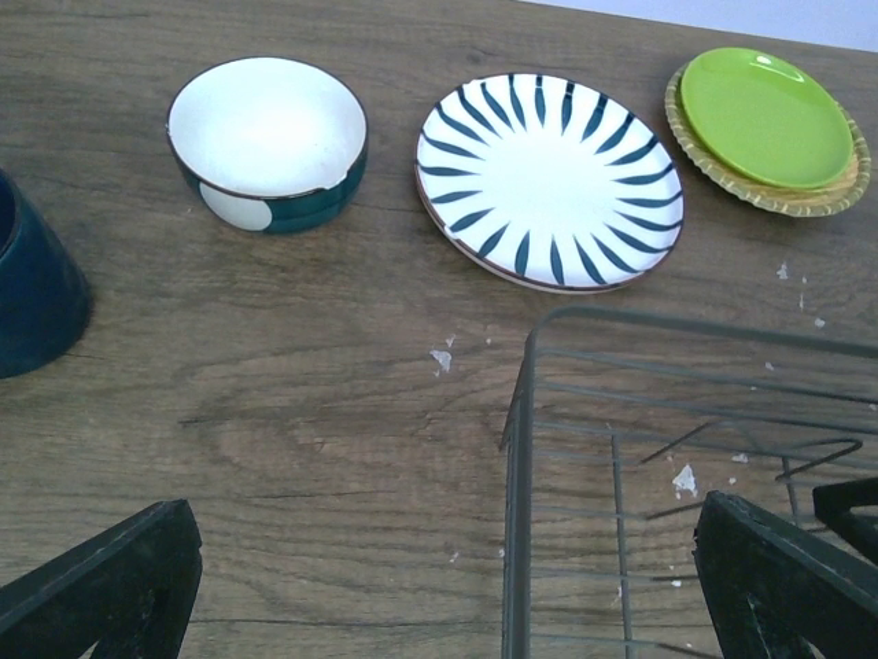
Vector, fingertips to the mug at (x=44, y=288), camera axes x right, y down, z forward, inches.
(-7.7, -2.2, 6.5)
